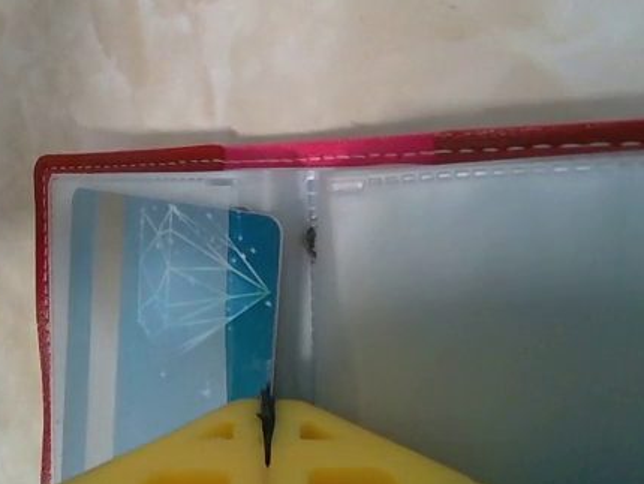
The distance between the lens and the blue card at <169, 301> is 4 in.
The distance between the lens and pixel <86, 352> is 5 in.
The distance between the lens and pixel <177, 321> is 4 in.
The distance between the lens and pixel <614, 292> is 3 in.
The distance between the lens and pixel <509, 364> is 3 in.
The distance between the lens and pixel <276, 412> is 3 in.
